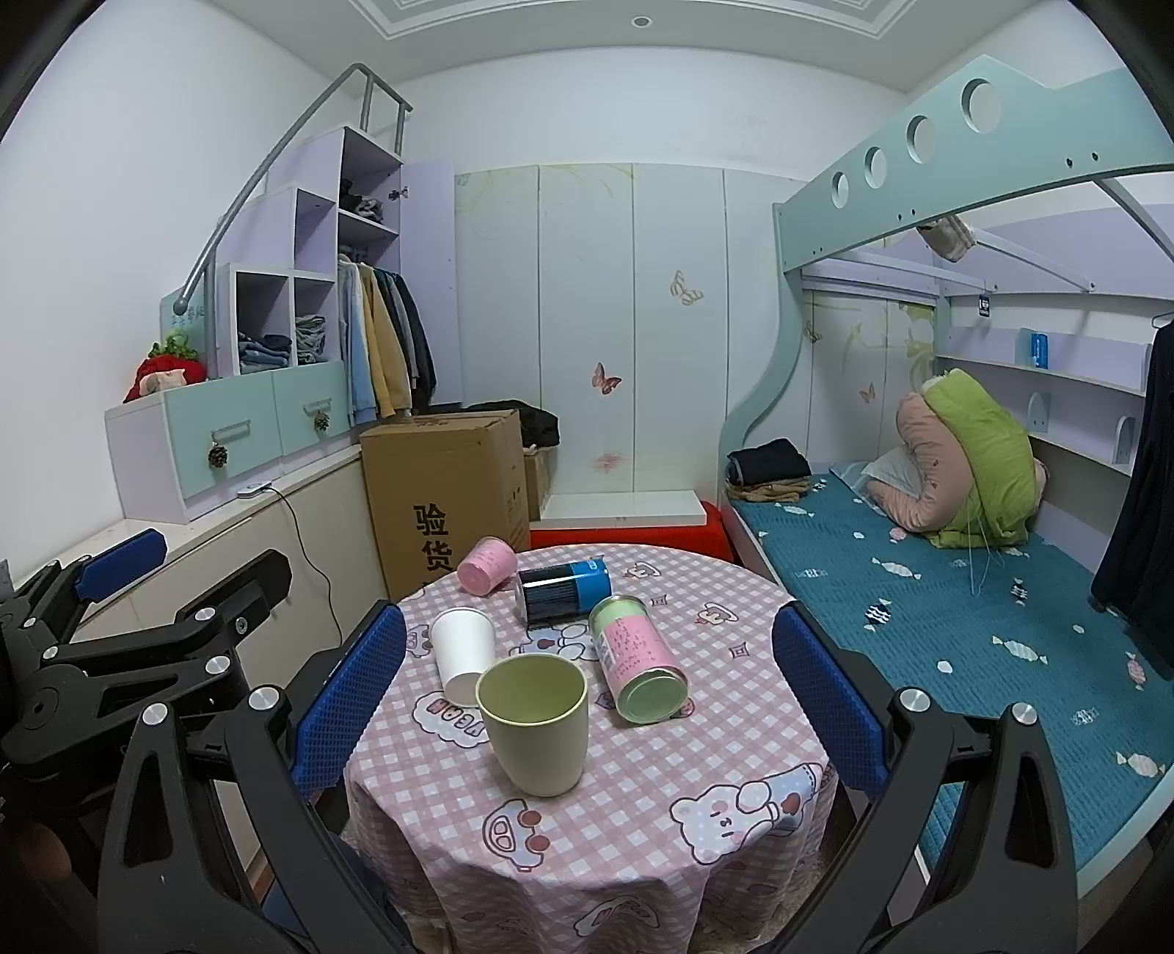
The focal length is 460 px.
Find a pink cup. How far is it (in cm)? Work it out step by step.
Location: (487, 562)
Edge pixels: (465, 591), (510, 546)
Apparent span = sqrt((510 - 465)**2 + (591 - 546)**2) = 64 px
Actual span ~ 9.1 cm
Distance from the camera = focal length * actual span / apparent span = 460 * 9.1 / 64 = 65.4 cm
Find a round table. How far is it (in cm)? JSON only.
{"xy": [646, 830], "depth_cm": 25.8}
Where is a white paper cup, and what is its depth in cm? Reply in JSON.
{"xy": [462, 654], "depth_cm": 40.1}
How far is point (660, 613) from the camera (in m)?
0.553
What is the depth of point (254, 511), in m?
0.821
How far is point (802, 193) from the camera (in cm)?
129.6
